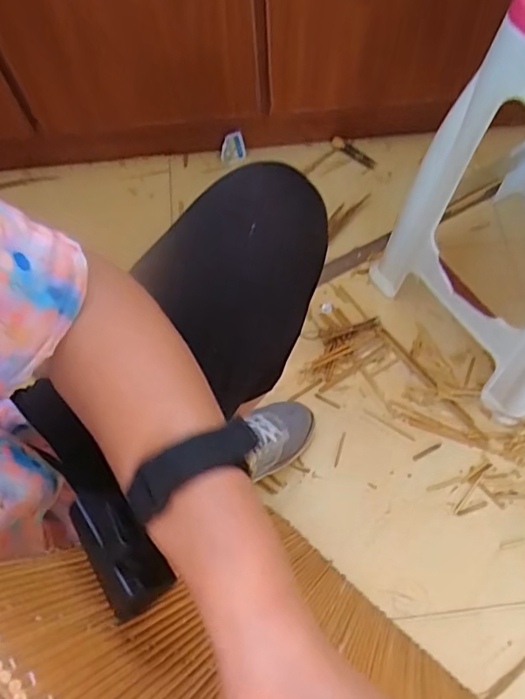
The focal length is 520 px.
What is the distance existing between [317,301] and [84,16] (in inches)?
19.30

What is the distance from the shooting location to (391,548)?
684 mm

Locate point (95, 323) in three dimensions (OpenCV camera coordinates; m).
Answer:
(-0.091, -0.012, 0.299)

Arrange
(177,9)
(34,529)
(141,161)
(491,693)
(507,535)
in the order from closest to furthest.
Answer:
(34,529) → (491,693) → (507,535) → (177,9) → (141,161)

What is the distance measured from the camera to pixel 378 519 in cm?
70.2

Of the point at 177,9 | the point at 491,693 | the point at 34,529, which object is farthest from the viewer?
the point at 177,9

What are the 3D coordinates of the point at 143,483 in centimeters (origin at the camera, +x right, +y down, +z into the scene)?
(-5.8, 6.7, 25.8)

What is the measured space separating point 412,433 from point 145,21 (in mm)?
685

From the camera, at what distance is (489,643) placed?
620 millimetres

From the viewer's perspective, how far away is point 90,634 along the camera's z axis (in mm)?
269

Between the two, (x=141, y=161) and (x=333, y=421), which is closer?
(x=333, y=421)

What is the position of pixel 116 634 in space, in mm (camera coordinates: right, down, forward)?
(-81, 159, 282)

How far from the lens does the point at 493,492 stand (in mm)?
705

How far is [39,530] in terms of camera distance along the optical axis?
35.0cm

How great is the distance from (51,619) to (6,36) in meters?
0.789

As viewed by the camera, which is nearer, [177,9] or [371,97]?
[177,9]

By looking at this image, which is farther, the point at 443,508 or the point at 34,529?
the point at 443,508

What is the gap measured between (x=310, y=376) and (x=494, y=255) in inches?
15.18

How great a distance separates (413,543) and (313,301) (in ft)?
1.286

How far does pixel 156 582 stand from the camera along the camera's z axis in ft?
0.889

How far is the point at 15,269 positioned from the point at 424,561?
2.044ft

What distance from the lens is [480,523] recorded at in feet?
2.259

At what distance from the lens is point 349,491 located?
0.722m
